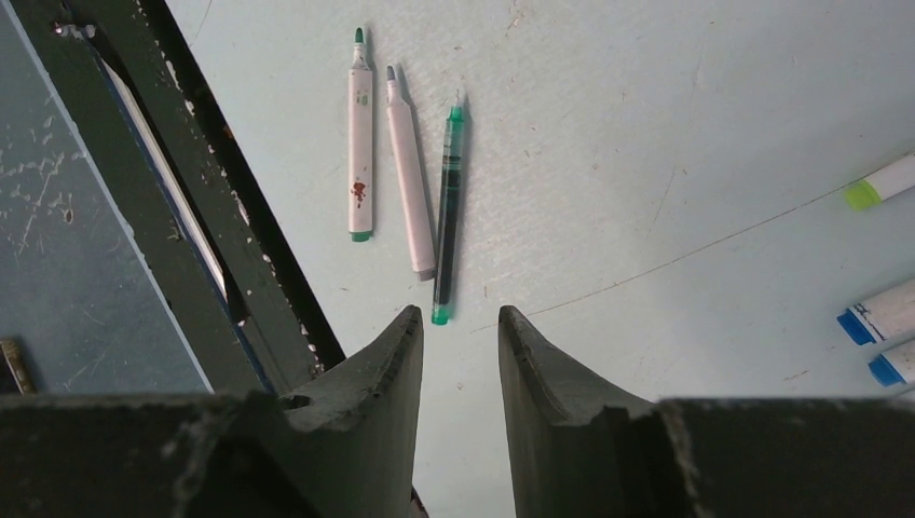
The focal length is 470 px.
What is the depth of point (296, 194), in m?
0.289
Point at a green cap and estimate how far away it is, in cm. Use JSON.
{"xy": [862, 196], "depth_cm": 16.9}
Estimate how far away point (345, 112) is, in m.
0.259
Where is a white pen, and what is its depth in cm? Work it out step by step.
Pixel: (398, 108)
Edges: (392, 67), (427, 279)
Size in the image = √((427 − 392)² + (279 − 67)²) = 215 px
Actual size ≈ 11.1 cm
Distance from the camera = focal length × actual size ÷ size in the image = 470 × 11.1 ÷ 215 = 24.3 cm
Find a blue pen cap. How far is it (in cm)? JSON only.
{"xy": [852, 326], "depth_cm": 17.6}
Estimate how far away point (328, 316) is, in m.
0.303
